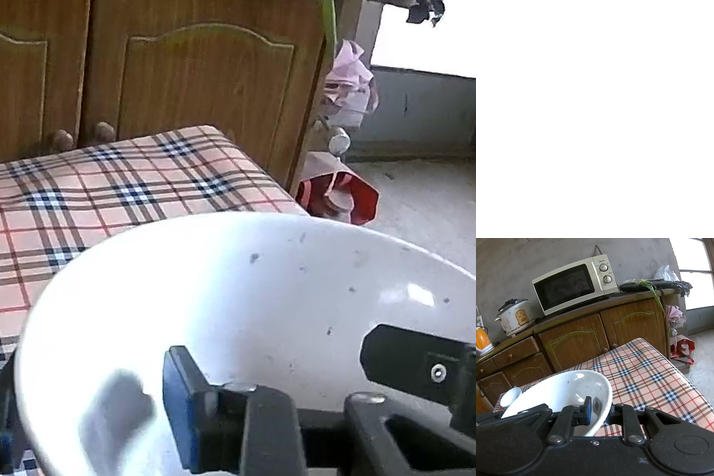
The camera is separated from the spot at pixel x=80, y=238 by 21.9in.
Of the spot at pixel x=141, y=301 and the large white bowl at x=274, y=295, the one sitting further away is the large white bowl at x=274, y=295.
Measured from the camera, the spot at pixel x=468, y=72 is 84.3in away.
Between the spot at pixel x=359, y=447 and the spot at pixel x=49, y=91, the greater distance from the camera belongs to the spot at pixel x=49, y=91.
